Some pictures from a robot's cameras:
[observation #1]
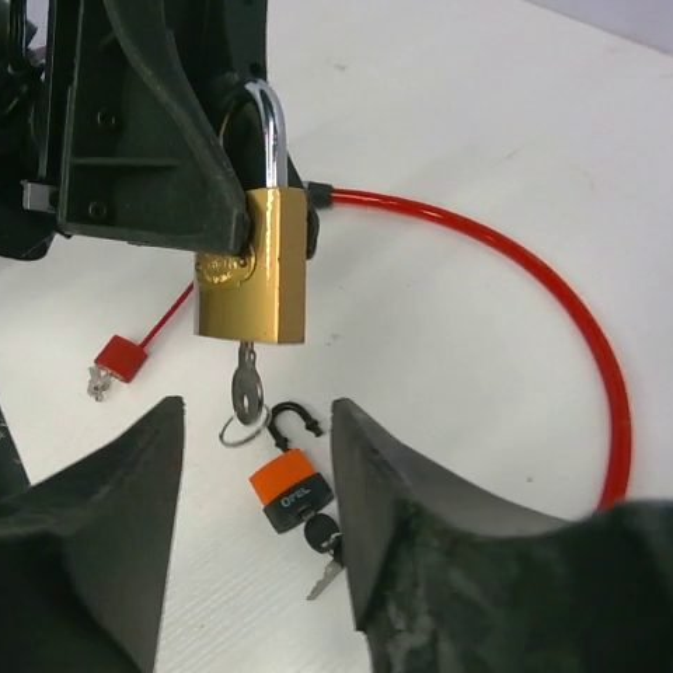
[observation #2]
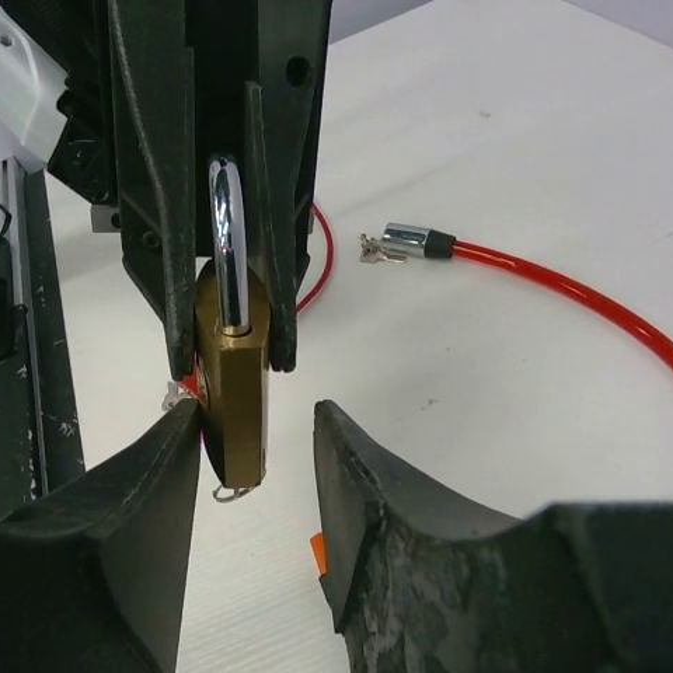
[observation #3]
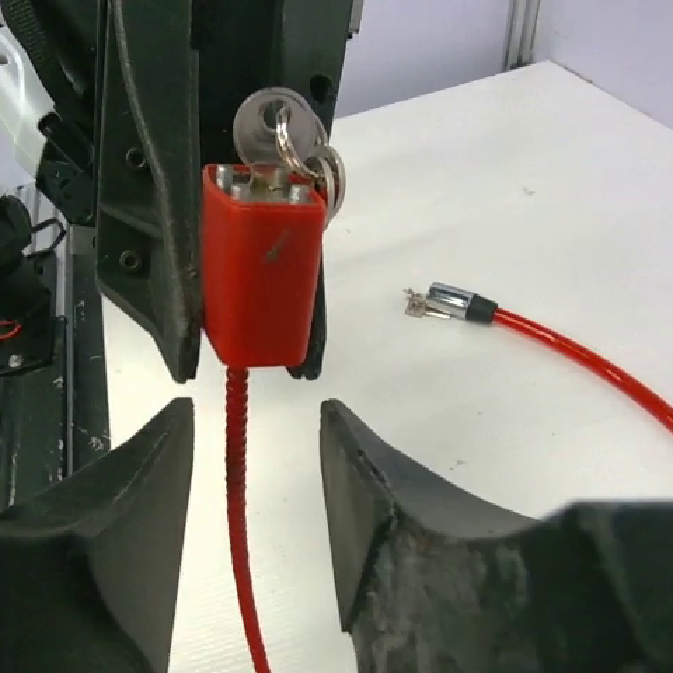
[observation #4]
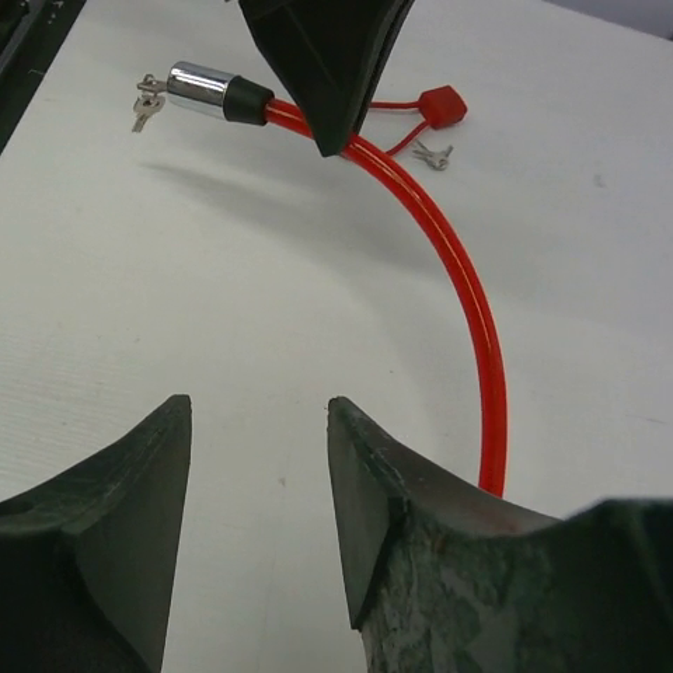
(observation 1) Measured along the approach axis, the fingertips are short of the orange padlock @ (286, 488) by seventy-seven millimetres.
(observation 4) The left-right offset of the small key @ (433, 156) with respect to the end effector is one hundred forty-nine millimetres right.
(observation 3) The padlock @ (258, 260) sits sixty-nine millimetres from the gripper's fingertips.
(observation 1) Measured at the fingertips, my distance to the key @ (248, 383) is eight millimetres.
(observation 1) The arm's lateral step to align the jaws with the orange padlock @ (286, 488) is eighteen millimetres right.
